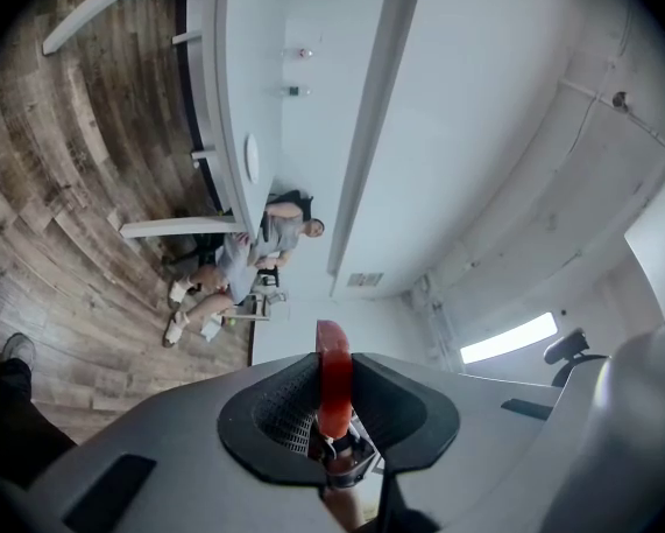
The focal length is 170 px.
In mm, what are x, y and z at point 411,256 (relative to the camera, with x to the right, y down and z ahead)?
(1119, -150, 2370)

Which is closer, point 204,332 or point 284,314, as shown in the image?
point 204,332

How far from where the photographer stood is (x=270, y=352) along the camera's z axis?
2389 mm

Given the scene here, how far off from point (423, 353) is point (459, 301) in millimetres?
1254

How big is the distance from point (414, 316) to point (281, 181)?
317.4 centimetres

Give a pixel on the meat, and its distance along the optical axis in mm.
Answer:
(331, 366), 94 mm

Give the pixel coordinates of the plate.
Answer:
(250, 159)

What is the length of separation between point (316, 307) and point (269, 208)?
2.108 meters

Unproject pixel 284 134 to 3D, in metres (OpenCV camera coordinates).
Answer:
(-0.359, -1.003, 1.135)

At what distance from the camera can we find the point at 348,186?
1570 mm

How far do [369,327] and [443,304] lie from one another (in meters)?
1.266

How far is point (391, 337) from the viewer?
2.895 metres

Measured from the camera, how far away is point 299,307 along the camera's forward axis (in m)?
2.948

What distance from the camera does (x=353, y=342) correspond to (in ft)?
8.972

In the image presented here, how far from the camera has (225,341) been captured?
5.716 ft

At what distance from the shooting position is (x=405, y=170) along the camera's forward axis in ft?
4.378

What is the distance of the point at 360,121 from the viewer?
3.622ft

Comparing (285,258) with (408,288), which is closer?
(285,258)

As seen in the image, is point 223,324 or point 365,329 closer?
point 223,324
